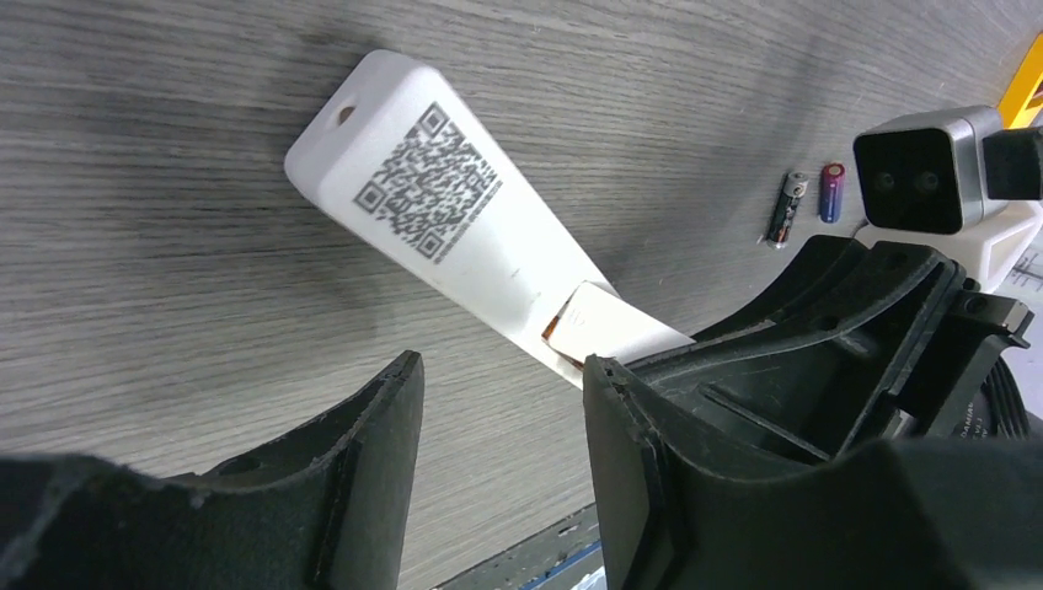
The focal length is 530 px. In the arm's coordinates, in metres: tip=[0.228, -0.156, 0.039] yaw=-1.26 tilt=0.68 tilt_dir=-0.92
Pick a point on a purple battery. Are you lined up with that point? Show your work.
Purple battery: at (830, 193)
Where the gripper would land if lowered vertically: (452, 306)
Error right in the picture ≈ 0.239 m
Error up in the picture ≈ -0.028 m, ignoring height (the point only appears above the landing spot because of the viewpoint)
Picture right, in the arm's axes = (cos(yaw), sin(yaw)) = (cos(-1.26), sin(-1.26)) = (0.306, -0.952)
Picture up, in the arm's axes = (-sin(yaw), cos(yaw)) = (0.952, 0.306)
Move = error right × picture right + error up × picture up = 0.239 × (0.306, -0.952) + (-0.028) × (0.952, 0.306) = (0.046, -0.236) m
New position = tip + move = (0.228, -0.156) + (0.046, -0.236) = (0.274, -0.392) m
Distance to move = √(0.046² + (-0.236)²) = 0.240 m
Lined up (within 0.02 m)? 0.240 ≥ 0.02, so no
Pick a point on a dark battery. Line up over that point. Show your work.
Dark battery: at (795, 187)
Where the gripper would land if lowered vertically: (452, 306)
Error right in the picture ≈ 0.191 m
Error up in the picture ≈ -0.011 m, ignoring height (the point only appears above the landing spot because of the viewpoint)
Picture right, in the arm's axes = (cos(yaw), sin(yaw)) = (cos(-1.26), sin(-1.26)) = (0.306, -0.952)
Picture up, in the arm's axes = (-sin(yaw), cos(yaw)) = (0.952, 0.306)
Move = error right × picture right + error up × picture up = 0.191 × (0.306, -0.952) + (-0.011) × (0.952, 0.306) = (0.048, -0.185) m
New position = tip + move = (0.228, -0.156) + (0.048, -0.185) = (0.276, -0.341) m
Distance to move = √(0.048² + (-0.185)²) = 0.191 m
Lined up already (within 0.02 m)? 0.191 ≥ 0.02, so no
